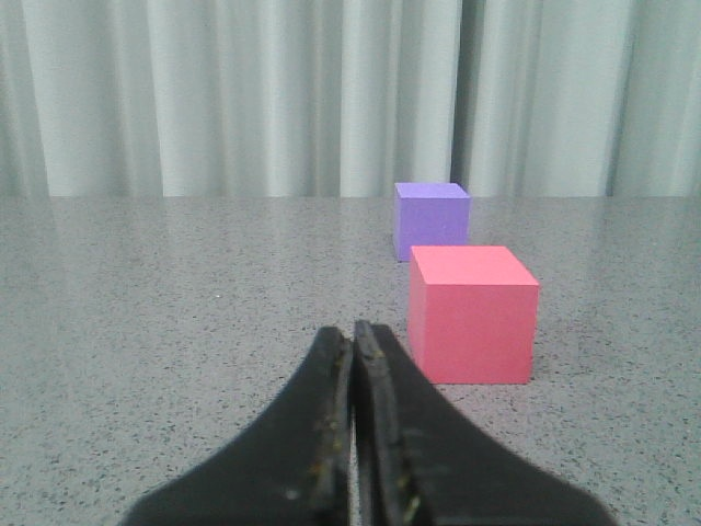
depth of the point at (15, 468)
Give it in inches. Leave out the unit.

9.3

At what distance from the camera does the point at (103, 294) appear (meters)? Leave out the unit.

0.411

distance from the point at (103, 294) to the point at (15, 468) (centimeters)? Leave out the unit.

18.8

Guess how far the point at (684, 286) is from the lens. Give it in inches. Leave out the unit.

17.1

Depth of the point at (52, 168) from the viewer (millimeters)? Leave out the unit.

683

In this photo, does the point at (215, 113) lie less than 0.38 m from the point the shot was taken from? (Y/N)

N

